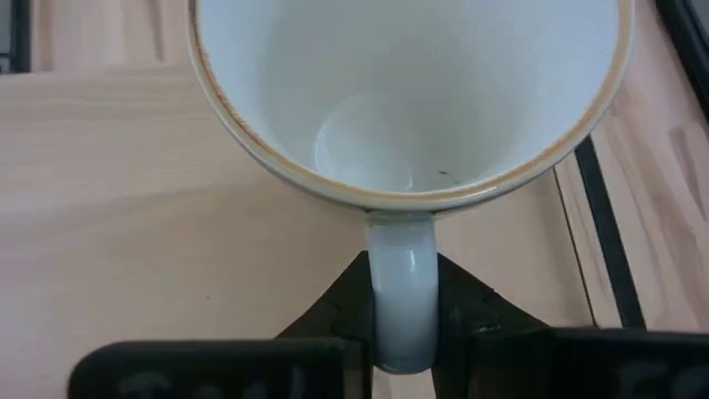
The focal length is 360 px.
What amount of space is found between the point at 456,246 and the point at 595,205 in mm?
94

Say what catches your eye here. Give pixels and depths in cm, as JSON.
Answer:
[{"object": "shelf", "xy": [134, 223], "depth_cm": 20.9}]

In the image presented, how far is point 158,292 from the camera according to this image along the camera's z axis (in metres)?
0.20

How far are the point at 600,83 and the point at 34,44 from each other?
1.791 feet

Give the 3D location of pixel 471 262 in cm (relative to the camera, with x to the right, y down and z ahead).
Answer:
(6.8, 3.6, 21.1)

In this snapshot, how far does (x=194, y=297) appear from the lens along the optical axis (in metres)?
0.20

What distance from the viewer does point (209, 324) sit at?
0.647ft

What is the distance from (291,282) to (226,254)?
0.135 ft

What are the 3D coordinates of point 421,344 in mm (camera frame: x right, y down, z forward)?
(14, 31, 78)

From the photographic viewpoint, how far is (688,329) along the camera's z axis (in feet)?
1.13

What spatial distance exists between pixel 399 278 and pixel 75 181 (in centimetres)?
22.6

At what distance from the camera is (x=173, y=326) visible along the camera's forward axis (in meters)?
0.20

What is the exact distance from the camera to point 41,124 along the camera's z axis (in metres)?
0.22

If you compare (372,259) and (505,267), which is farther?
(505,267)

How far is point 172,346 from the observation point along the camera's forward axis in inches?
1.38

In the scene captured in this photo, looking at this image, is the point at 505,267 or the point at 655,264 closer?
the point at 505,267

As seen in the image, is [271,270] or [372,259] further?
[271,270]

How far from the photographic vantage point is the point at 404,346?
7.8 centimetres
